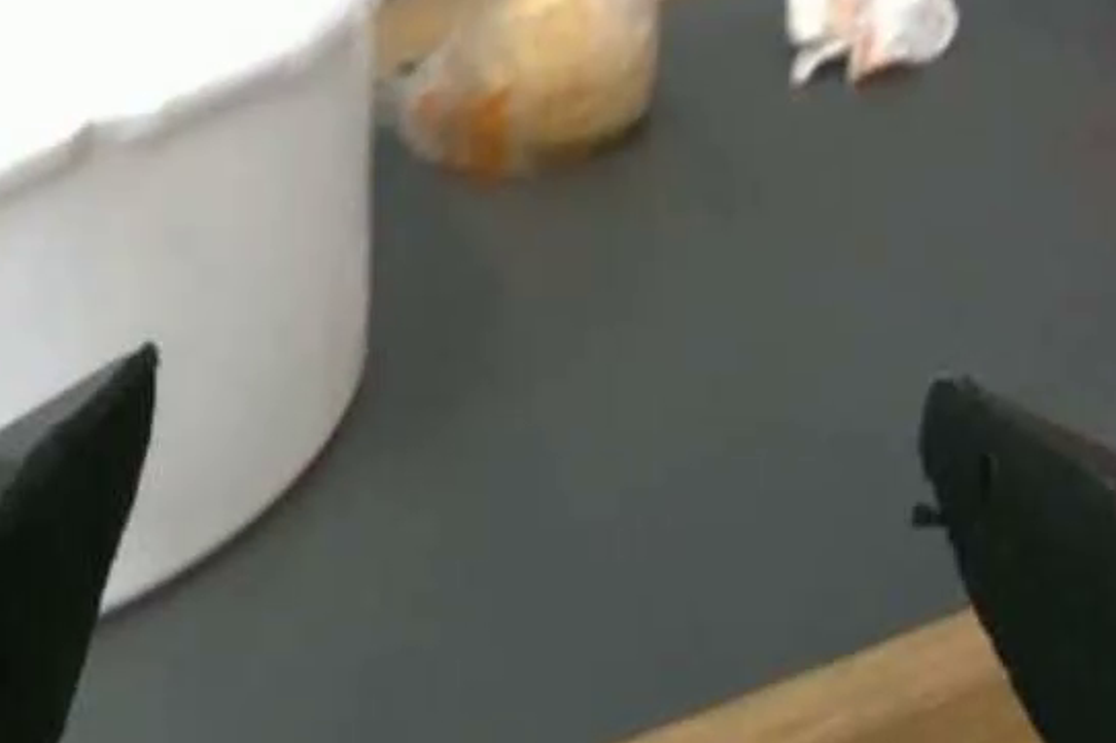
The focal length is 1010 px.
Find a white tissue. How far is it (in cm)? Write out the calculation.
Pixel: (874, 13)
Edge pixels: (785, 19), (955, 6)
Apparent span = sqrt((955 - 785)^2 + (19 - 6)^2) = 170 px
Physical span: about 7.0 cm
Depth = focal length * physical span / apparent span = 1010 * 7.0 / 170 = 41.6 cm
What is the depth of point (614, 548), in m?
0.23
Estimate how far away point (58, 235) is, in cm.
18.8
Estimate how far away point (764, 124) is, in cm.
40.0
